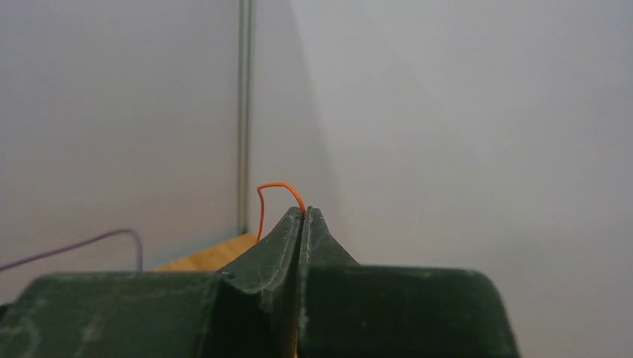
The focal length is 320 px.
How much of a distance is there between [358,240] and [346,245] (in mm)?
40

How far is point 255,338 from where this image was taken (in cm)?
5.5

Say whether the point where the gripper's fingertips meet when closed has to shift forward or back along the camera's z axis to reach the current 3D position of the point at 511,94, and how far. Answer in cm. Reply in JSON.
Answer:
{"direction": "forward", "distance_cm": 26.2}

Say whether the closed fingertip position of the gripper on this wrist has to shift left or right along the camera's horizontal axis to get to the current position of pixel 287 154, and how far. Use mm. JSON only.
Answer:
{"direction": "left", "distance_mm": 60}

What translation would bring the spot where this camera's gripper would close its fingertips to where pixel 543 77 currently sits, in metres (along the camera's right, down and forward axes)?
(0.284, -0.138, 0.233)

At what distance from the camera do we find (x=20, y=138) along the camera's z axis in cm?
60.2

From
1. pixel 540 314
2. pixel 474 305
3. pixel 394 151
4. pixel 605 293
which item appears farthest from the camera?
pixel 394 151

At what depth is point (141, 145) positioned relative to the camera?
752 mm

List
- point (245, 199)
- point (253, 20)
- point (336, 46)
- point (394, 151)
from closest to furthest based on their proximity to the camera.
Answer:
point (394, 151), point (336, 46), point (253, 20), point (245, 199)

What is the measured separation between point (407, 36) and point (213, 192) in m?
0.675

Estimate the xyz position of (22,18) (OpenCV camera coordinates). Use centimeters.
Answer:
(-49.6, -27.1, 54.2)

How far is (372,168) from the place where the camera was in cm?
61.3

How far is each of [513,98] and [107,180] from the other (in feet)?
2.656

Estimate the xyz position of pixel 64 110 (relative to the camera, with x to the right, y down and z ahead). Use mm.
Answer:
(-493, -132, 629)

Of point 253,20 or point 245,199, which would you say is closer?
point 253,20

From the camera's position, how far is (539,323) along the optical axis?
446 millimetres

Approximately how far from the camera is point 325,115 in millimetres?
675

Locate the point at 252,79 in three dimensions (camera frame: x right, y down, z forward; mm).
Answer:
(-160, -259, 846)

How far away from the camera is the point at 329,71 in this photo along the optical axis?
0.637 metres

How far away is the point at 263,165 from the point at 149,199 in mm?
305

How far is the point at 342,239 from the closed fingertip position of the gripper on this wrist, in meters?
0.587

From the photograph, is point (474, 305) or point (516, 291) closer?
point (474, 305)

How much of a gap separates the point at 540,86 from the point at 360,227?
0.398 meters

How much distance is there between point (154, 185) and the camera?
32.05 inches

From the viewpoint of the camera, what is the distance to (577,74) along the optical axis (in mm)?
359

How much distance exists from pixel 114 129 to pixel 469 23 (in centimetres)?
71.2
